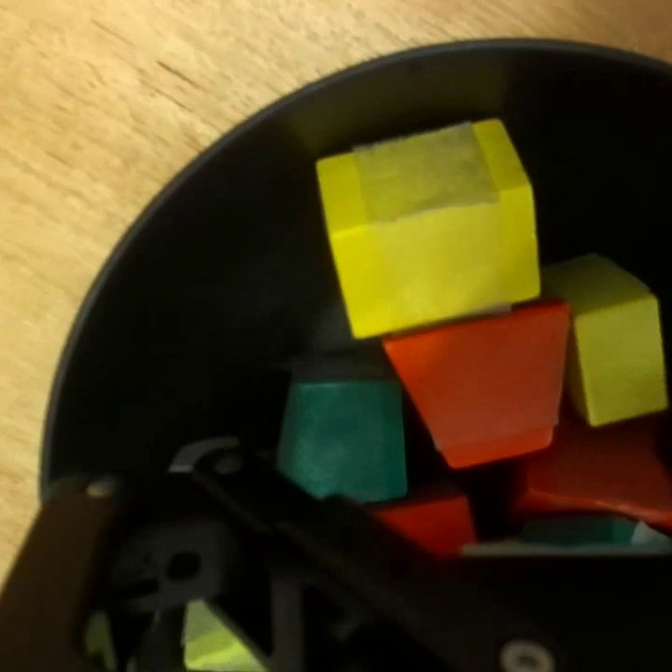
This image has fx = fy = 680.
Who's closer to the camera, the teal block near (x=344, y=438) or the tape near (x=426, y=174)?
The tape
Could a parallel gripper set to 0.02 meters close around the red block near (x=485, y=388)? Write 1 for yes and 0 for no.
0
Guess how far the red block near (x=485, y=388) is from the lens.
About 0.147 meters
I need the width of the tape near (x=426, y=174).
About 0.024 meters
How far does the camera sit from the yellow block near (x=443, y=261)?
About 0.131 meters
